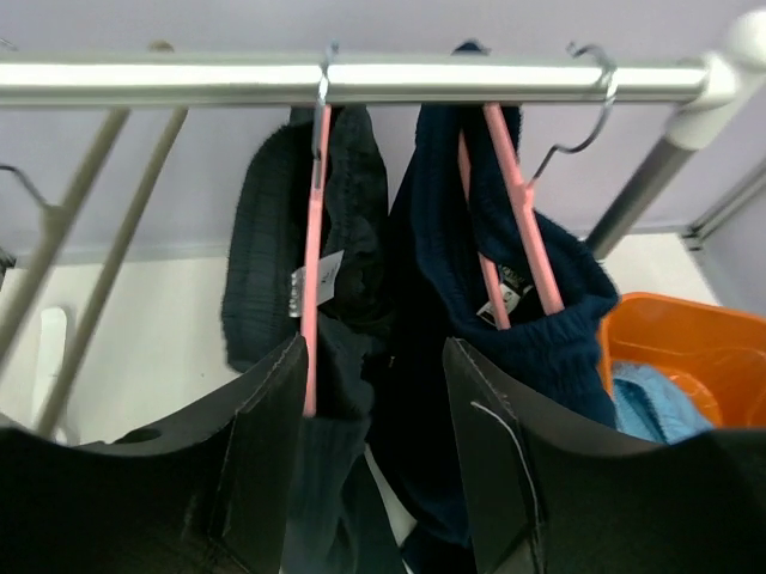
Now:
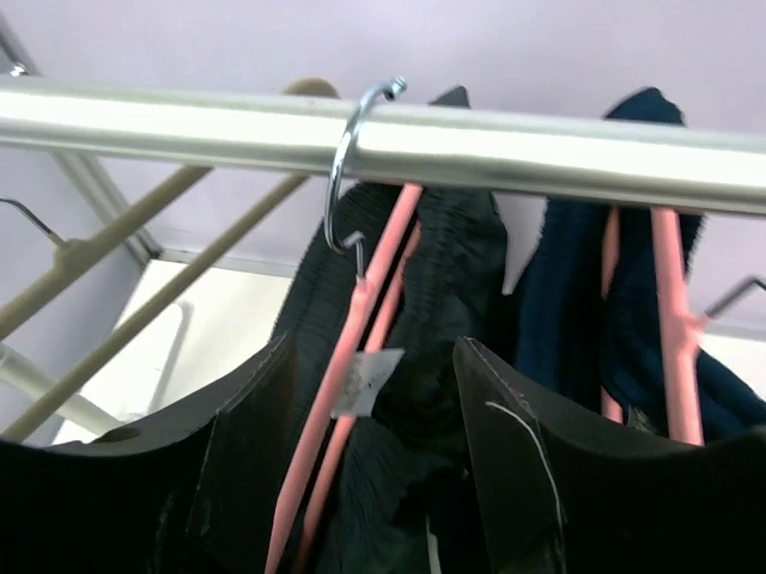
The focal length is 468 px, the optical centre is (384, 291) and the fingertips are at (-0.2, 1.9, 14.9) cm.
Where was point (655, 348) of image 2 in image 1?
[508, 214]
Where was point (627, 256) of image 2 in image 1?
[478, 157]
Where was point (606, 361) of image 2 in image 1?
[478, 234]
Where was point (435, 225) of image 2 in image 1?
[341, 158]
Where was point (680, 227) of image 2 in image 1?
[507, 128]
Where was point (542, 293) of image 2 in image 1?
[423, 202]
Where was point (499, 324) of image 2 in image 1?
[395, 235]
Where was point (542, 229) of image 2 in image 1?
[414, 153]
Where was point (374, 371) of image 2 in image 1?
[324, 271]
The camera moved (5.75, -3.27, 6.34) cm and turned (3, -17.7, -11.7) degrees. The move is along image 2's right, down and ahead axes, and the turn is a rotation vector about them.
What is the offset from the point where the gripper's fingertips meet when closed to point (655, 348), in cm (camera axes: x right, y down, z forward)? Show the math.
In image 1: (508, 214)
Lens distortion: small
Without the rotation = (508, 214) rotated by (-3, 17.7, 11.7) degrees = (694, 276)
Parallax in y = 276 - 348 = -72 px
Pixels from centre = 276 - 291 = -15 px
Depth = (focal length * move down - pixels from centre * move ahead) / parallax = (468 * (-3.27) - (-15) * 6.34) / (-72) = (-1530.36 - (-95.1)) / (-72) = -1435.26 / (-72) = 19.9 cm
Right of the camera = (x - centre x) * depth / focal length = (655 - 384) * 19.9 / 468 = 11.5 cm
Down from the camera = (y - centre y) * depth / focal length = (348 - 291) * 19.9 / 468 = 2.4 cm
Offset = (right, down, depth) - fingertips = (11.5, 2.4, 19.9) - (-0.2, 1.9, 14.9) = (11.7, 0.5, 5.0) cm
Between the fingers? no
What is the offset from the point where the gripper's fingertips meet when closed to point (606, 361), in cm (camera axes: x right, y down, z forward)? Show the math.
In image 1: (478, 234)
Lens distortion: small
Without the rotation = (478, 234) rotated by (-3, 17.7, 11.7) degrees = (651, 292)
Parallax in y = 292 - 361 = -69 px
Pixels from centre = 292 - 291 = 1 px
Depth = (focal length * move down - pixels from centre * move ahead) / parallax = (468 * (-3.27) - 1 * 6.34) / (-69) = (-1530.36 - 6.34) / (-69) = -1536.7 / (-69) = 22.3 cm
Right of the camera = (x - centre x) * depth / focal length = (606 - 384) * 22.3 / 468 = 10.6 cm
Down from the camera = (y - centre y) * depth / focal length = (361 - 291) * 22.3 / 468 = 3.3 cm
Offset = (right, down, depth) - fingertips = (10.6, 3.3, 22.3) - (-0.2, 1.9, 14.9) = (10.8, 1.4, 7.4) cm
Between the fingers? no
